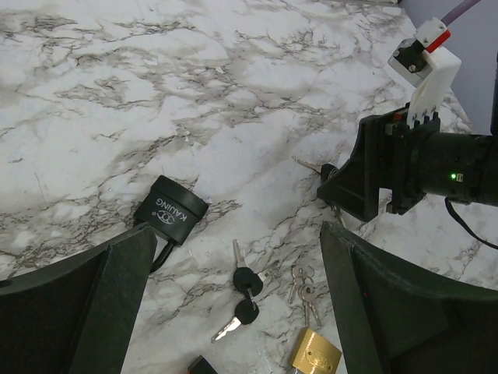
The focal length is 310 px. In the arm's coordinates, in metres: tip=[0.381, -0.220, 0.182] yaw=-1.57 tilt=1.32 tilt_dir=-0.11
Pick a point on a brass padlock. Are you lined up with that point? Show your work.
Brass padlock: pixel (315, 356)
Going straight down, the gripper lands at: (175, 277)
Gap right in the image ≈ 0.140 m
Gap up in the image ≈ -0.070 m
Image right, in the arm's axes = (cos(yaw), sin(yaw)) = (cos(-1.57), sin(-1.57)) = (0.001, -1.000)
Image up, in the arm's axes = (-sin(yaw), cos(yaw)) = (1.000, 0.001)
Move = gap right × image right + gap up × image up = 0.140 × (0.001, -1.000) + (-0.070) × (1.000, 0.001) = (-0.070, -0.140) m
Target = tip + move = (0.381, -0.220) + (-0.070, -0.140) = (0.311, -0.360) m
Length of the move = √((-0.070)² + (-0.140)²) = 0.157 m
Lined up (within 0.02 m)? 0.157 ≥ 0.02, so no
